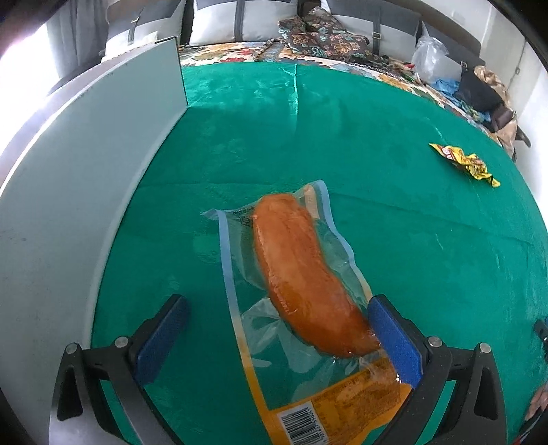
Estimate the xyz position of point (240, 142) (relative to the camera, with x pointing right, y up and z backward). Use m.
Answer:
(-0.032, 0.083, -0.173)

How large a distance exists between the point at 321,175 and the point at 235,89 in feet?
0.617

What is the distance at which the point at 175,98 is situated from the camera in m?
0.173

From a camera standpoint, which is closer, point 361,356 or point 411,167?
point 361,356

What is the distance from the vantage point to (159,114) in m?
0.154

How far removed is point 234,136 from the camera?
0.178 metres

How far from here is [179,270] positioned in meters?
0.118

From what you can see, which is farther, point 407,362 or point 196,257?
point 196,257

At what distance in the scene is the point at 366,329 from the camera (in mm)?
95

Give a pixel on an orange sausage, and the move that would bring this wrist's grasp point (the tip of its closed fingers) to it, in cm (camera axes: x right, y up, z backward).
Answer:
(301,274), offset (1.3, 1.6, 2.9)

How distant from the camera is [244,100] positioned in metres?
0.214

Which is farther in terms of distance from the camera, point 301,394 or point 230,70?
point 230,70

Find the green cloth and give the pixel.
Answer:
(393,191)

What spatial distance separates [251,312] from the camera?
109 millimetres

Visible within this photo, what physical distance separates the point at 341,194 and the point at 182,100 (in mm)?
205

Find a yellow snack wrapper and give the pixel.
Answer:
(462,160)

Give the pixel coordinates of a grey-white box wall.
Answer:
[69,191]

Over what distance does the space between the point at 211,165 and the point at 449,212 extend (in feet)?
0.736

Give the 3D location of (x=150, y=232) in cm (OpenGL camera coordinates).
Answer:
(-8.8, 0.2, -12.9)

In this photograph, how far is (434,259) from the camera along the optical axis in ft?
0.423

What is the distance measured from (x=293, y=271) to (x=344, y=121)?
0.624 ft
